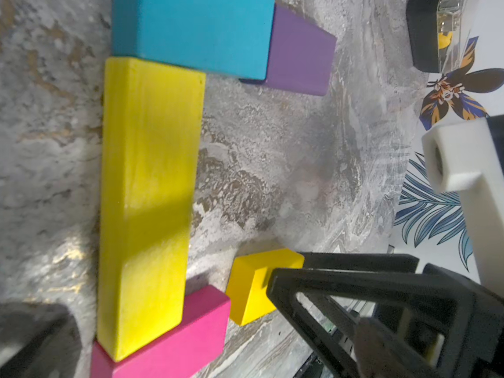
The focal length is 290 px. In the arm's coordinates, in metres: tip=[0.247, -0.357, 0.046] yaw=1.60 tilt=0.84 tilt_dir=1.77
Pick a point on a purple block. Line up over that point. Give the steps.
Purple block: pixel (300, 52)
Going straight down, the gripper lands at: (173, 301)
Error right in the picture ≈ 0.076 m
Error up in the picture ≈ 0.082 m
Picture right, in the arm's axes = (cos(yaw), sin(yaw)) = (cos(1.60), sin(1.60)) = (-0.029, 1.000)
Picture up, in the arm's axes = (-sin(yaw), cos(yaw)) = (-1.000, -0.029)
Move = error right × picture right + error up × picture up = 0.076 × (-0.029, 1.000) + 0.082 × (-1.000, -0.029) = (-0.084, 0.074) m
New position = tip + move = (0.247, -0.357) + (-0.084, 0.074) = (0.163, -0.283) m
Distance to move = √((-0.084)² + 0.074²) = 0.112 m
Lined up already (within 0.02 m)? 0.112 ≥ 0.02, so no
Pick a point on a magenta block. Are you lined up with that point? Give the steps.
Magenta block: pixel (159, 370)
Going straight down, the gripper lands at: (173, 301)
Error right in the picture ≈ -0.009 m
Error up in the picture ≈ -0.024 m
Picture right, in the arm's axes = (cos(yaw), sin(yaw)) = (cos(1.60), sin(1.60)) = (-0.029, 1.000)
Picture up, in the arm's axes = (-sin(yaw), cos(yaw)) = (-1.000, -0.029)
Move = error right × picture right + error up × picture up = -0.009 × (-0.029, 1.000) + (-0.024) × (-1.000, -0.029) = (0.024, -0.008) m
New position = tip + move = (0.247, -0.357) + (0.024, -0.008) = (0.271, -0.365) m
Distance to move = √(0.024² + (-0.008)²) = 0.025 m
Lined up (within 0.02 m)? 0.025 ≥ 0.02, so no
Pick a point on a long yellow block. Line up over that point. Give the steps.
Long yellow block: pixel (152, 192)
Going straight down, the gripper lands at: (173, 301)
Error right in the picture ≈ -0.006 m
Error up in the picture ≈ 0.043 m
Picture right, in the arm's axes = (cos(yaw), sin(yaw)) = (cos(1.60), sin(1.60)) = (-0.029, 1.000)
Picture up, in the arm's axes = (-sin(yaw), cos(yaw)) = (-1.000, -0.029)
Move = error right × picture right + error up × picture up = -0.006 × (-0.029, 1.000) + 0.043 × (-1.000, -0.029) = (-0.043, -0.007) m
New position = tip + move = (0.247, -0.357) + (-0.043, -0.007) = (0.204, -0.364) m
Distance to move = √((-0.043)² + (-0.007)²) = 0.044 m
Lined up already (within 0.02 m)? 0.044 ≥ 0.02, so no
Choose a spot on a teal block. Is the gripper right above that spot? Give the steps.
Teal block: pixel (192, 7)
Going straight down, the gripper lands at: (173, 301)
Error right in the picture ≈ 0.012 m
Error up in the picture ≈ 0.093 m
Picture right, in the arm's axes = (cos(yaw), sin(yaw)) = (cos(1.60), sin(1.60)) = (-0.029, 1.000)
Picture up, in the arm's axes = (-sin(yaw), cos(yaw)) = (-1.000, -0.029)
Move = error right × picture right + error up × picture up = 0.012 × (-0.029, 1.000) + 0.093 × (-1.000, -0.029) = (-0.093, 0.009) m
New position = tip + move = (0.247, -0.357) + (-0.093, 0.009) = (0.154, -0.348) m
Distance to move = √((-0.093)² + 0.009²) = 0.093 m
Lined up (within 0.02 m)? 0.093 ≥ 0.02, so no
